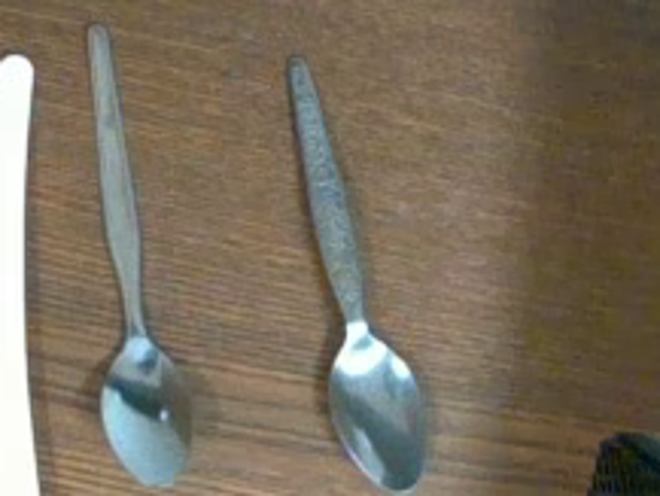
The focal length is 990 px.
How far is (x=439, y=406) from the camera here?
0.320 metres

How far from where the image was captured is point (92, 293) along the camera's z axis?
297mm

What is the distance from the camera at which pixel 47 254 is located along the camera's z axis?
0.295 meters

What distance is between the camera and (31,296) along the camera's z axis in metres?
0.293

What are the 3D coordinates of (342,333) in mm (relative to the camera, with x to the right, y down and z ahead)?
(2, 26, 315)

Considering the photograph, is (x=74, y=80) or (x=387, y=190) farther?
(x=387, y=190)

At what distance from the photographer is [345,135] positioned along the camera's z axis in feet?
1.053

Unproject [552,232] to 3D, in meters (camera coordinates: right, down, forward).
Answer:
(0.068, -0.006, 0.335)

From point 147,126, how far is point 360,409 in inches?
4.24

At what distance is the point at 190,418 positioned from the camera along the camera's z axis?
30.1cm

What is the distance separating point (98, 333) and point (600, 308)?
158 mm

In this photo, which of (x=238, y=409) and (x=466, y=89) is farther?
(x=466, y=89)

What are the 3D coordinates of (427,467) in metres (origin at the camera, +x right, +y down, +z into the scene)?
(0.027, 0.065, 0.318)

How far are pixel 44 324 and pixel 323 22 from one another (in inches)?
5.18

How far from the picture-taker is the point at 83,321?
296mm

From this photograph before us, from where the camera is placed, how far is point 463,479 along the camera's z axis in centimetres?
32.0

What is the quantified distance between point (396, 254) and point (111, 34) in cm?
11.4

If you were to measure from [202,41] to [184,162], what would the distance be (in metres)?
0.040

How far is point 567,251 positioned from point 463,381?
54 millimetres

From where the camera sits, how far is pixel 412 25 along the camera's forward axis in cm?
33.0

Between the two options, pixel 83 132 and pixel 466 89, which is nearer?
pixel 83 132
